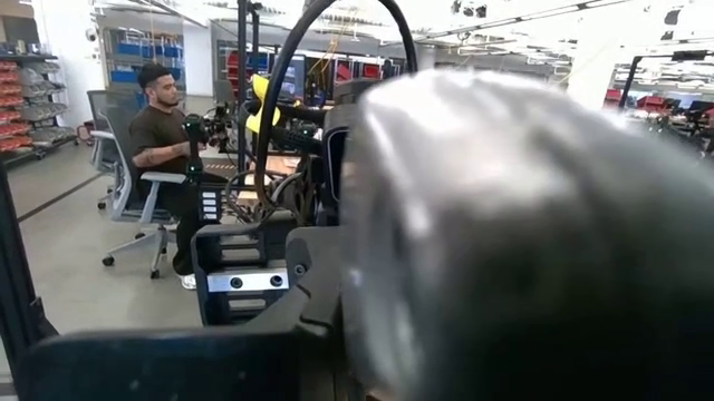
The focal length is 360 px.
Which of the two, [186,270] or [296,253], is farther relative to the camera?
[186,270]

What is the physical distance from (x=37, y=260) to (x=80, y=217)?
735 mm

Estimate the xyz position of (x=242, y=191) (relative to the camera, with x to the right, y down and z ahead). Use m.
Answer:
(-0.655, -0.036, 2.088)

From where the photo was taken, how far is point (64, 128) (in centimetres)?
493.4

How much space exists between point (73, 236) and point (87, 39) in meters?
3.42

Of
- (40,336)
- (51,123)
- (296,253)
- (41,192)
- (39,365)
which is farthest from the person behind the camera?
(51,123)

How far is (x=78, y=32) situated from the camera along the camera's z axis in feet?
15.53

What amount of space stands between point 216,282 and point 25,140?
5776mm

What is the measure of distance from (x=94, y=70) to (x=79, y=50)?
30.7 centimetres

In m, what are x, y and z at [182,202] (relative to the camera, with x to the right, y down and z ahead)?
(-1.055, 0.031, 2.185)

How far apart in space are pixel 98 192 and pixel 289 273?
4364 mm

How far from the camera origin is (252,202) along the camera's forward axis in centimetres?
200.6

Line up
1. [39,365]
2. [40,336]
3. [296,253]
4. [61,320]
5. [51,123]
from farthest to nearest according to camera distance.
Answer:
[51,123] → [61,320] → [40,336] → [296,253] → [39,365]

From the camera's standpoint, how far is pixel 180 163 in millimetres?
2188

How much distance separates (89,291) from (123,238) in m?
0.71

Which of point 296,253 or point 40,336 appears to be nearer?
point 296,253

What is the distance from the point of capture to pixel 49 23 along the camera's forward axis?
4681 mm

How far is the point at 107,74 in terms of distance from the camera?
4842 millimetres

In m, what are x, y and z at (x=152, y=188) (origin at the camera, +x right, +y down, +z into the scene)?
(-1.220, -0.050, 2.146)

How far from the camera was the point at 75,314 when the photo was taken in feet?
6.44

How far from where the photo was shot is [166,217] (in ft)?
7.45

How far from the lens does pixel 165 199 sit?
221.3 centimetres
